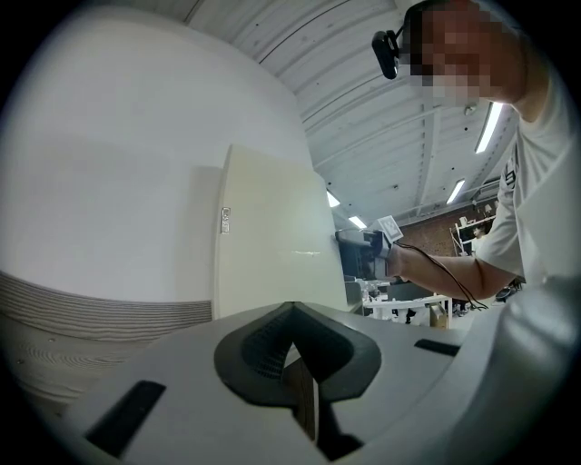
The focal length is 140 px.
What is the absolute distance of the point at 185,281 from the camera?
172 millimetres

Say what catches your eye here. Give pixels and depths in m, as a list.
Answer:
- board [271,237]: 0.191 m

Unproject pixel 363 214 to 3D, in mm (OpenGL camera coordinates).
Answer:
(2276, 546, -3951)

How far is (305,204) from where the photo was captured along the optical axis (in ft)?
0.78

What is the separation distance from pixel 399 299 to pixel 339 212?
255.4 cm

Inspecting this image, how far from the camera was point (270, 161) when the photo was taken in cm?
24.4

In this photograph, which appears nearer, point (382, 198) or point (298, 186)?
point (298, 186)

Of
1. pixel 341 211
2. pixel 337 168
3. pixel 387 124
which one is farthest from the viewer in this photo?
pixel 341 211

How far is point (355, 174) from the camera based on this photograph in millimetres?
2279

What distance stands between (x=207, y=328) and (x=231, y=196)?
6.45 inches

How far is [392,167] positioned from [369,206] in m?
1.54

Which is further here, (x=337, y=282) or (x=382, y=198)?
(x=382, y=198)

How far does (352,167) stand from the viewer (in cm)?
209.6

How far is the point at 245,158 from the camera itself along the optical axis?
0.21 m

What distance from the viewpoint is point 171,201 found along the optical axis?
0.593ft

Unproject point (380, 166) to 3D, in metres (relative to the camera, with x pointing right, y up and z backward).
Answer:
(1.600, 1.165, -2.035)

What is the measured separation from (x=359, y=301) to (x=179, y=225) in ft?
1.45

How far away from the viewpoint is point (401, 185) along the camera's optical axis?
252.7cm
